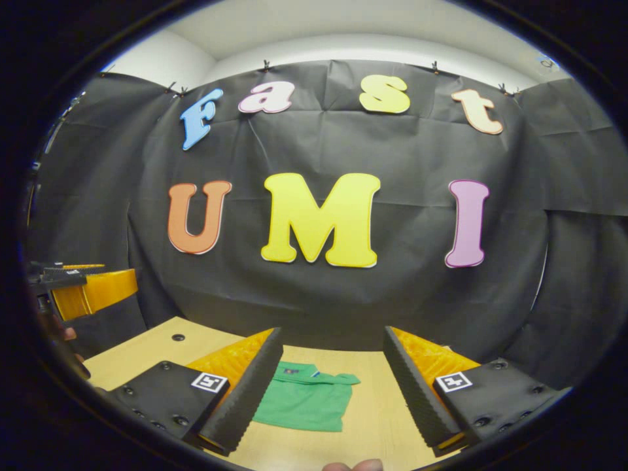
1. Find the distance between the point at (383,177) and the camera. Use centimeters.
60.8
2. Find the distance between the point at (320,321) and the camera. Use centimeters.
61.4
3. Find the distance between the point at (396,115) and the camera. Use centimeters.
62.3
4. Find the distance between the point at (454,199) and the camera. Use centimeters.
54.2
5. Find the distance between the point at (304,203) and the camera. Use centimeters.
64.5
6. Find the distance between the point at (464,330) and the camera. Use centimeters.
52.8
